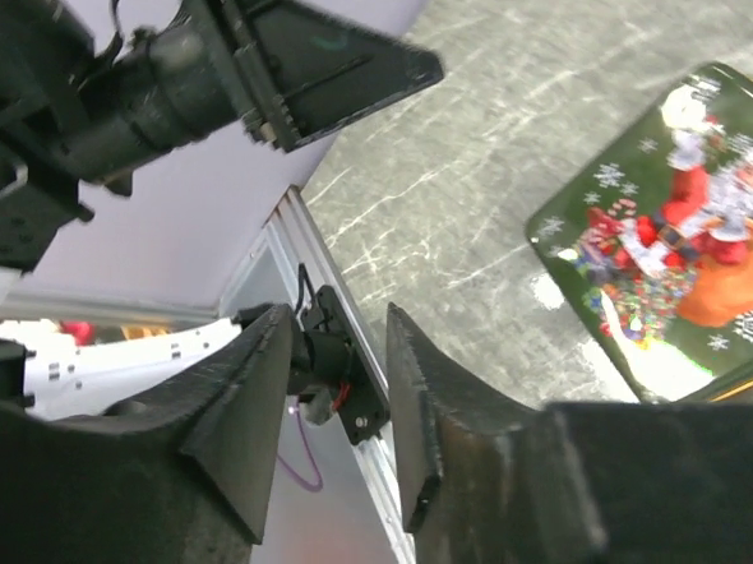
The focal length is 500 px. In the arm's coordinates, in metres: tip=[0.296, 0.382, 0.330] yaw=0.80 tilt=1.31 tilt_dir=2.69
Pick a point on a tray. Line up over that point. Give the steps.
Tray: pixel (643, 241)
Spot straight below the gripper: (662, 361)
Gap right in the picture ≈ 0.002 m
Gap up in the picture ≈ 0.077 m
Picture right, in the arm's axes = (cos(yaw), sin(yaw)) = (cos(0.80), sin(0.80)) = (0.697, 0.717)
Picture up, in the arm's axes = (-sin(yaw), cos(yaw)) = (-0.717, 0.697)
Move = gap right · picture right + gap up · picture up = 0.002 · (0.697, 0.717) + 0.077 · (-0.717, 0.697) = (-0.054, 0.055) m
New position = tip + move = (0.296, 0.382) + (-0.054, 0.055) = (0.242, 0.437) m
Distance to move = √((-0.054)² + 0.055²) = 0.077 m
Lined up to begin with (within 0.02 m)? 0.077 ≥ 0.02, so no
